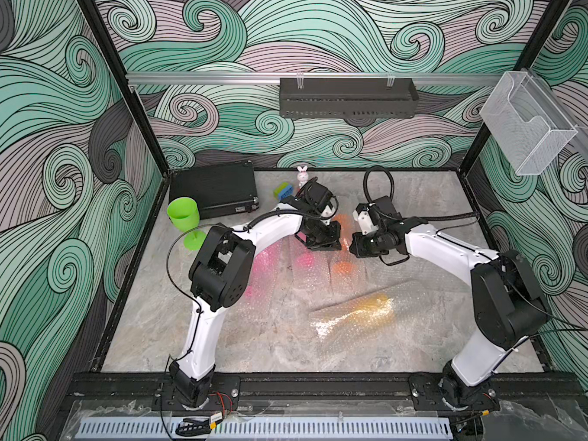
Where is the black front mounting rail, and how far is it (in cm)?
(512, 386), 76.2 cm
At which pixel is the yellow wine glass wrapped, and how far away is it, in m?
(378, 309), 0.795 m
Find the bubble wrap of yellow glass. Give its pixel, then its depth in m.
(403, 316), 0.803 m
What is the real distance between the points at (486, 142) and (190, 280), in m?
1.10
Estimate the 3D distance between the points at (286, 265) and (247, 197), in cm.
27.0
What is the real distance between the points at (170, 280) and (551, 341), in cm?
98.2
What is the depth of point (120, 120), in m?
0.98
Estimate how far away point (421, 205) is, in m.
1.13
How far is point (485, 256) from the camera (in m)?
0.52
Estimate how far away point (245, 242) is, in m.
0.56
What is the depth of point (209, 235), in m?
0.56
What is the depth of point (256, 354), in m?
0.81
